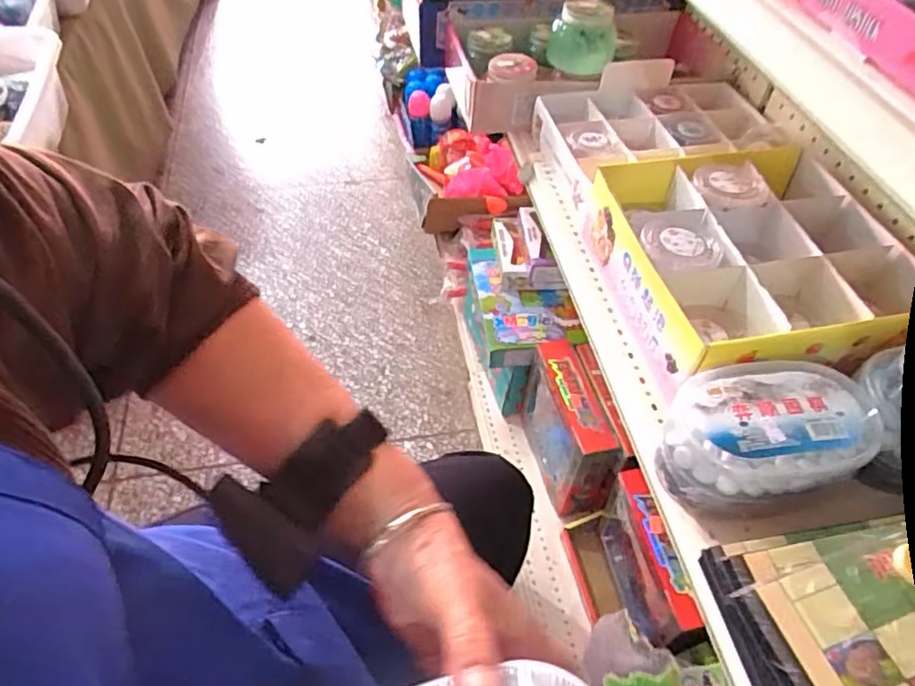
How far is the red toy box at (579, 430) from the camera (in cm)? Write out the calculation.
Opposite edges: (539, 343), (600, 509)
Physical span ≈ 26.8 cm
Apparent span = √((600 - 539)² + (509 - 343)²) = 177 px
Focal length ≈ 600 px
Distance = focal length × physical span / apparent span = 600 × 26.8 / 177 = 90.8 cm
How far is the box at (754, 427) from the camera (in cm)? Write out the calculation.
Opposite edges: (654, 455), (880, 415)
Physical span ≈ 18.2 cm
Apparent span = √((880 - 654)² + (455 - 415)²) = 230 px
Distance = focal length × physical span / apparent span = 600 × 18.2 / 230 = 47.5 cm
